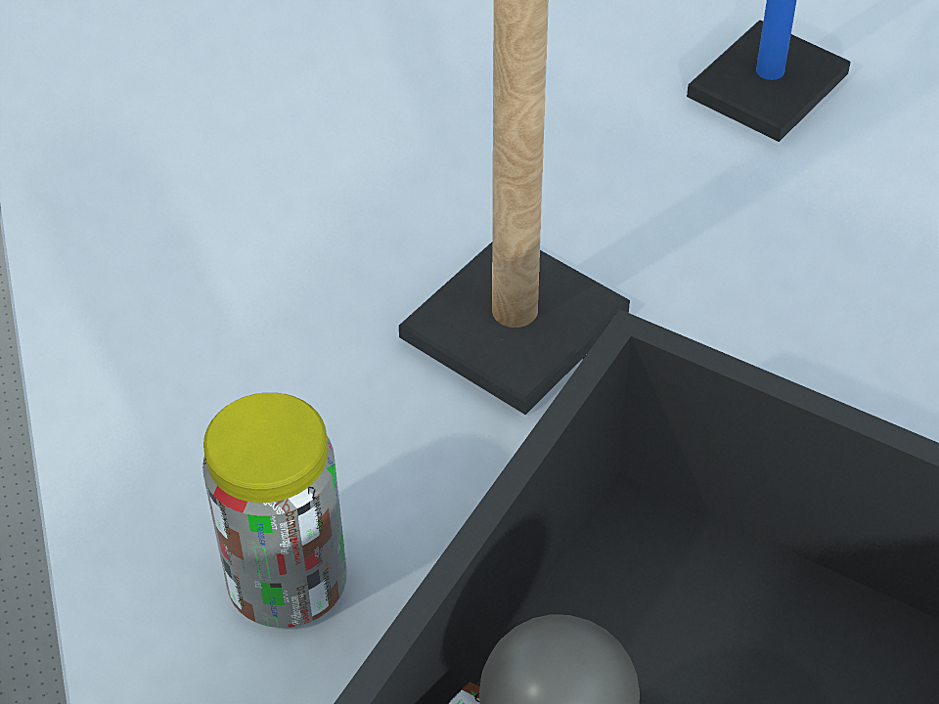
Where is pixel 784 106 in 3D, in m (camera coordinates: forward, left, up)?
(1.154, -0.214, 0.167)

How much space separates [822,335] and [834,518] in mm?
177

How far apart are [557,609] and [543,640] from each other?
169 mm

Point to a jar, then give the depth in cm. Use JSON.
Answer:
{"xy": [275, 508], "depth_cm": 82.1}

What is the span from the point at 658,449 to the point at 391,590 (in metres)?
0.164

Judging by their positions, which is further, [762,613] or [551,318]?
[551,318]

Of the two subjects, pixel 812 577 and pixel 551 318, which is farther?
pixel 551 318

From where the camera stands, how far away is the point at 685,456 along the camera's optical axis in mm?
922

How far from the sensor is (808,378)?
1.015m

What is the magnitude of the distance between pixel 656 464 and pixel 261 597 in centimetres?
22.9

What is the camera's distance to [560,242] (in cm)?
109.1

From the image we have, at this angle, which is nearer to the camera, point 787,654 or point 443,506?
point 787,654

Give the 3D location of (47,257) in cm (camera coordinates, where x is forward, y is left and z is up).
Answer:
(108.6, 26.9, 6.0)

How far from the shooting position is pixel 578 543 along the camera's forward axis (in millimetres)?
935

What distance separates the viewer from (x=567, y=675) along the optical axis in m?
0.728

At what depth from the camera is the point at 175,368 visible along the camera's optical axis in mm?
1024

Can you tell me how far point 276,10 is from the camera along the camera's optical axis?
4.102 ft

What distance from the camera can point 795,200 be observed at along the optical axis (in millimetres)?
1115
